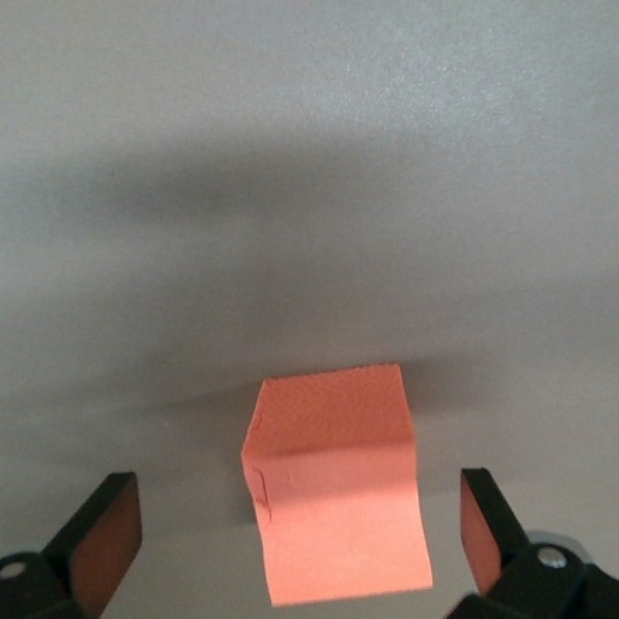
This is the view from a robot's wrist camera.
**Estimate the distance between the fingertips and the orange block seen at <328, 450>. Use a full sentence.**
Measured from the fingertips, the orange block seen at <328, 450> is 15 millimetres away.

